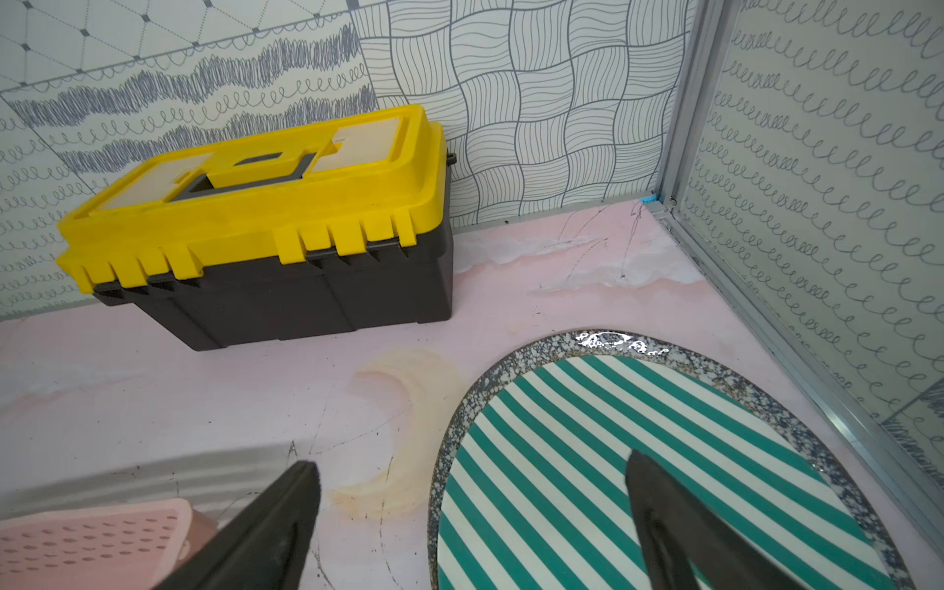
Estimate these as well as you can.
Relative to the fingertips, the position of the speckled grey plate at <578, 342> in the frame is higher.
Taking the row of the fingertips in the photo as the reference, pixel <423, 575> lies below it.
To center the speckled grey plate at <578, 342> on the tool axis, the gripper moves 104 millimetres to the right and 96 millimetres down.
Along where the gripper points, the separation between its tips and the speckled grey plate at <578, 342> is 199 millimetres.
